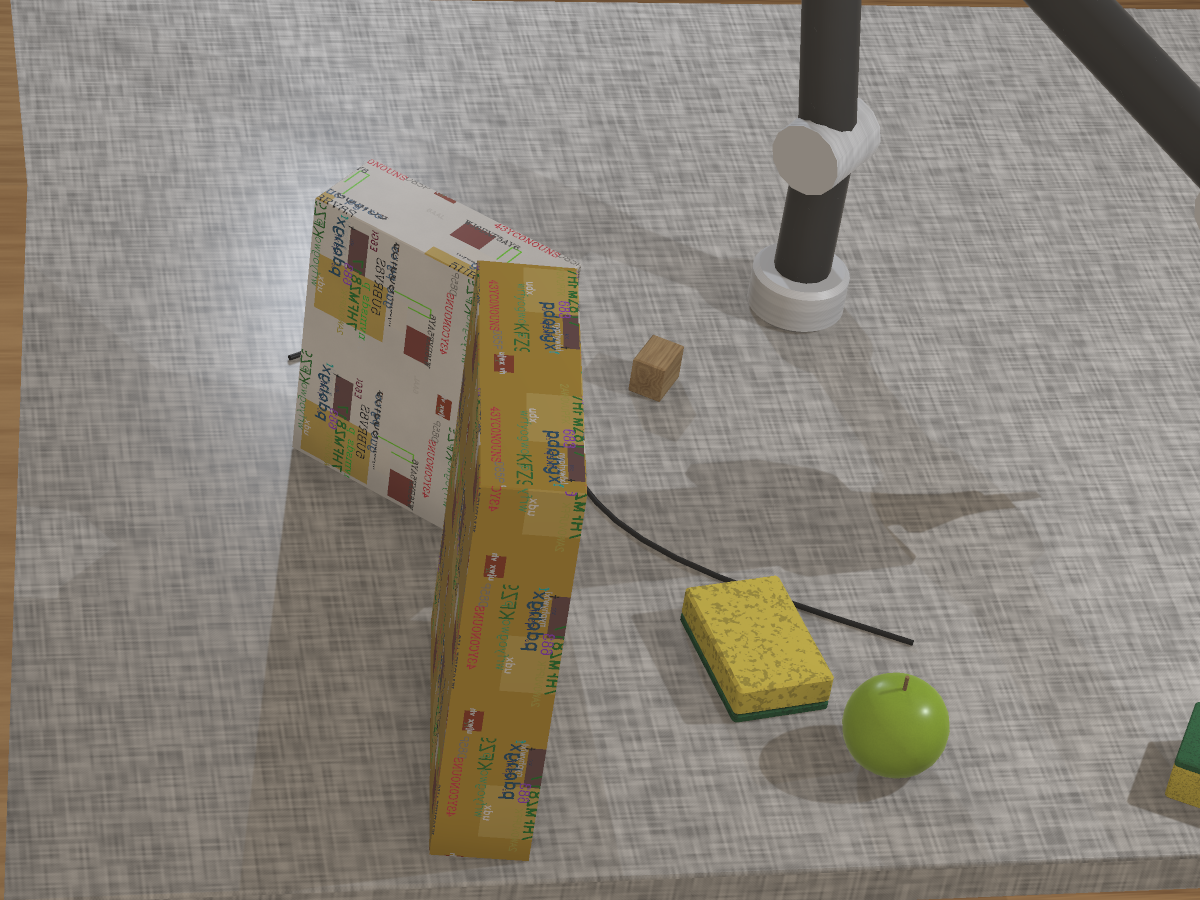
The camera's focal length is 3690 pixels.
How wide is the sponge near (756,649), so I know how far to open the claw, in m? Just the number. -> 0.07
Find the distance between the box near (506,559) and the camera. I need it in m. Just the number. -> 1.98
